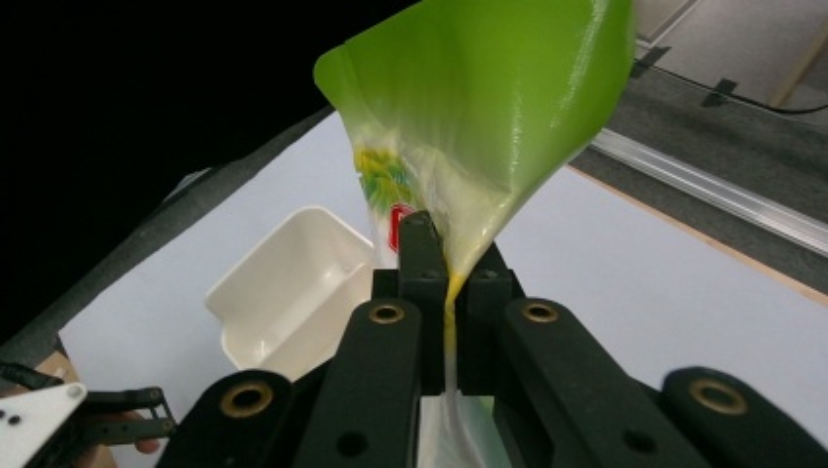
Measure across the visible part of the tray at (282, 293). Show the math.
Physical span ≈ 14.8 cm
Edges: (231, 362), (358, 235)
Span in pixels = sqrt((358 - 231)^2 + (362 - 235)^2) = 180 px
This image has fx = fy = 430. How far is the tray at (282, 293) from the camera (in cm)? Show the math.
Distance = focal length * physical span / span in pixels = 430 * 14.8 / 180 = 35.4 cm
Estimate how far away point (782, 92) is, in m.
1.31
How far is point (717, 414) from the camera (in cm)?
5.3
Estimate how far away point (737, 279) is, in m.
0.36
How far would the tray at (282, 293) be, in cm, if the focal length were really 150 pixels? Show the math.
Distance = focal length * physical span / span in pixels = 150 * 14.8 / 180 = 12.3 cm
